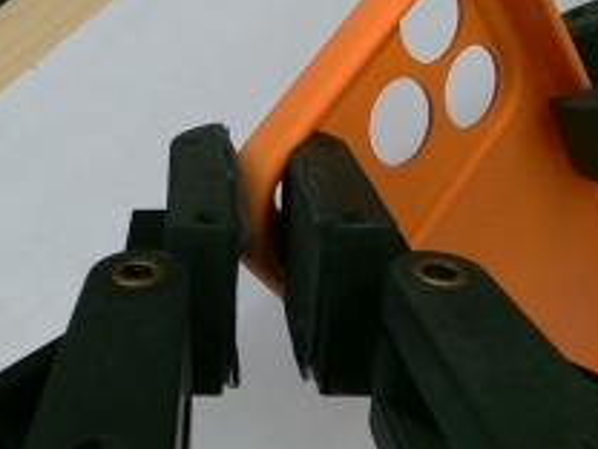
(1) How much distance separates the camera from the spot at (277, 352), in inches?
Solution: 10.7 inches
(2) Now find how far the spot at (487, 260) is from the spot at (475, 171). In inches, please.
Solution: 0.9 inches
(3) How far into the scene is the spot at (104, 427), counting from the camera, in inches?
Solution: 2.0 inches
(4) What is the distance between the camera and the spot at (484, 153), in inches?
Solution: 4.9 inches
